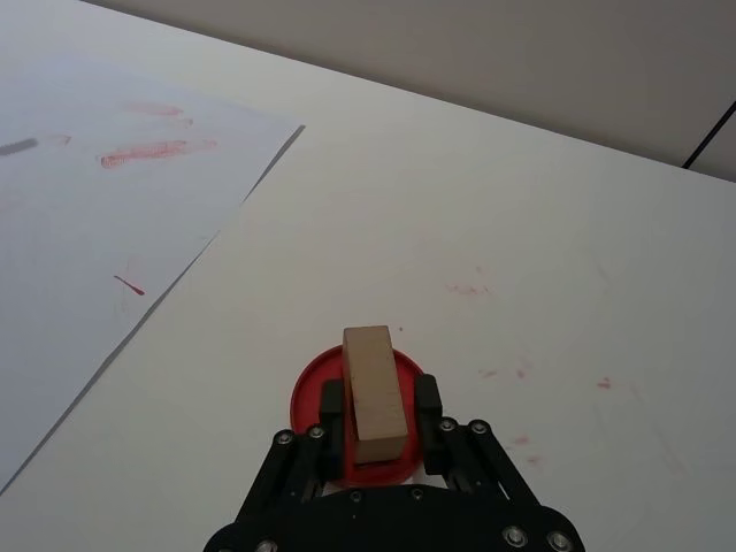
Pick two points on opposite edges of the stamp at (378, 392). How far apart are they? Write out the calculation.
True size ≈ 1.7 cm
Endpoints: (351, 396), (399, 390)
Size in the image = sqrt((399 - 351)^2 + (396 - 390)^2) = 48 px
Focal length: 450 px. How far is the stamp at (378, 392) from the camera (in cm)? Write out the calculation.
Depth = focal length * true size / size in the image = 450 * 1.7 / 48 = 15.9 cm
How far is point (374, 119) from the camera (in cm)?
34.6
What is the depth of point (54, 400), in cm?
19.1
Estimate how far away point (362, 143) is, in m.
0.329
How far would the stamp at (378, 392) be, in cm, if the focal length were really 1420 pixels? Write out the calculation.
Depth = focal length * true size / size in the image = 1420 * 1.7 / 48 = 50.3 cm
